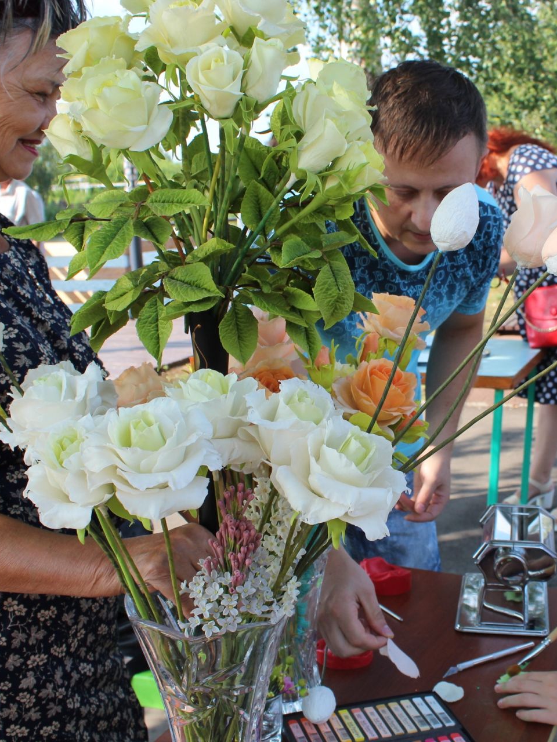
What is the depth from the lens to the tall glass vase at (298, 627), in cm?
102.6
